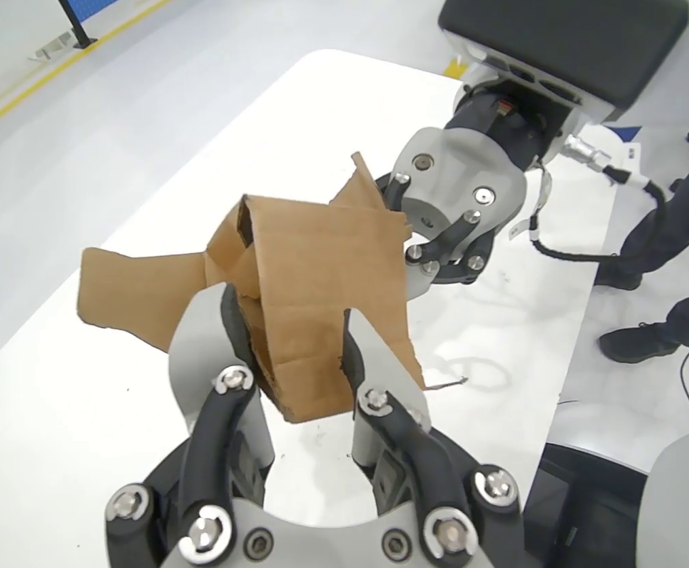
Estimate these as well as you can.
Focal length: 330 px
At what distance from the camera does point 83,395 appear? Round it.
33 cm
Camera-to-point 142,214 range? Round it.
47 cm
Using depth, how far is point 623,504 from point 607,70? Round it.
85 cm
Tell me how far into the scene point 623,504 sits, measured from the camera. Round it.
59 cm
